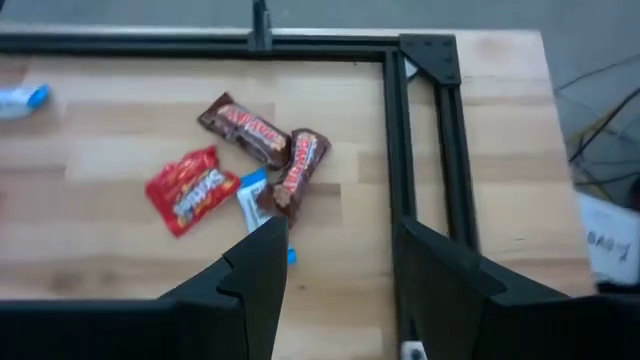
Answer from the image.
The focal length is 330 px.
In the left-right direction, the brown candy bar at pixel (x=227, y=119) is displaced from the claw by 10.0cm to the left.
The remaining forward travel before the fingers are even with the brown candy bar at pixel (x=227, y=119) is 22.3cm.
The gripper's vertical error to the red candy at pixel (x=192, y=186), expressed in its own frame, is 5.9cm down.
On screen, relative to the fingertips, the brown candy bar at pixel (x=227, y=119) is higher.
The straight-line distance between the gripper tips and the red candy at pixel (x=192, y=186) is 23.6cm.
